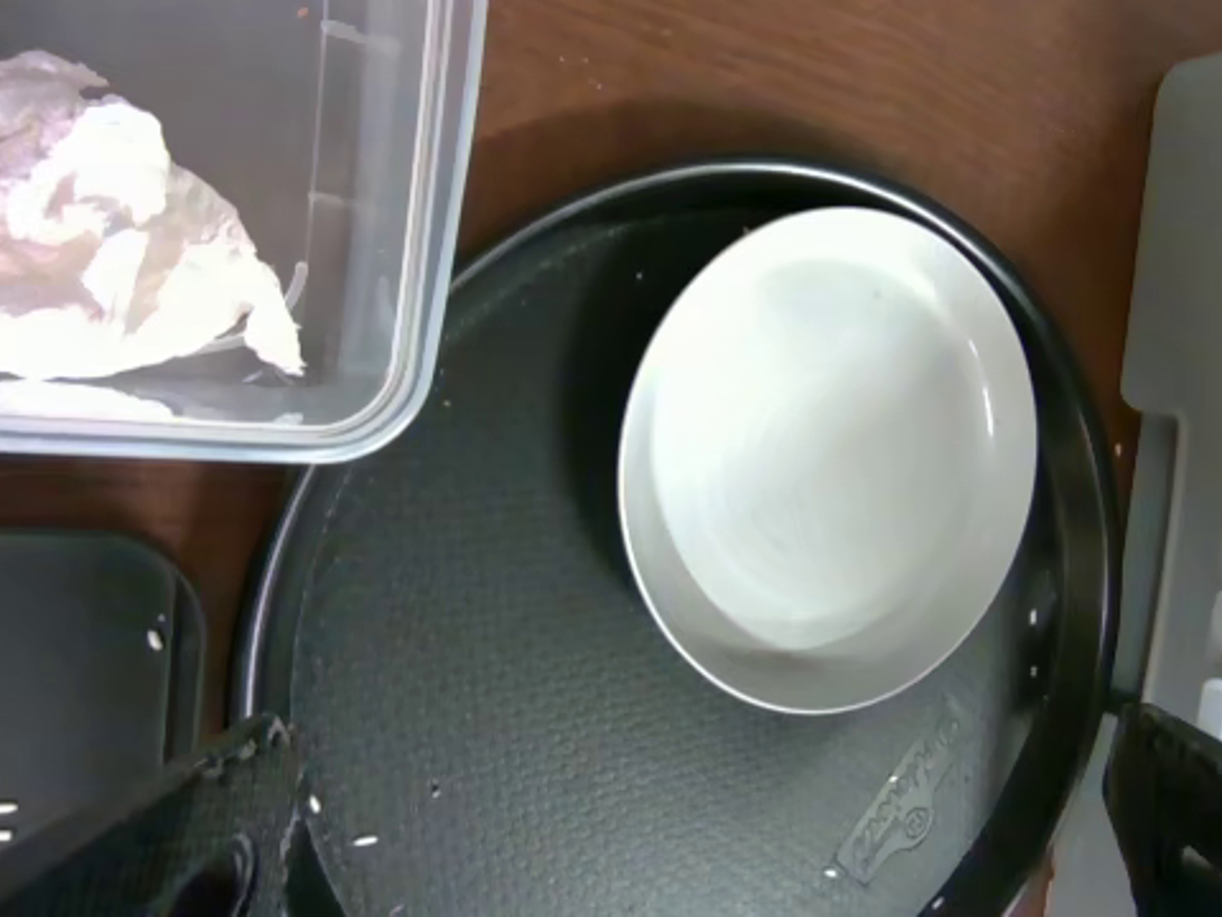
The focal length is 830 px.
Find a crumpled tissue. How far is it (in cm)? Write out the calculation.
Position in the image: (85, 217)
Endpoints: (102, 375), (111, 95)
Span in the image = √((111 − 102)² + (375 − 95)²) = 280 px
Real span ≈ 5.9 cm
Distance = focal length × real span ÷ span in the image = 830 × 5.9 ÷ 280 = 17.5 cm
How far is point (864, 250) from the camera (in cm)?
31.9
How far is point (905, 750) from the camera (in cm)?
36.6
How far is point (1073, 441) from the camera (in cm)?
38.1
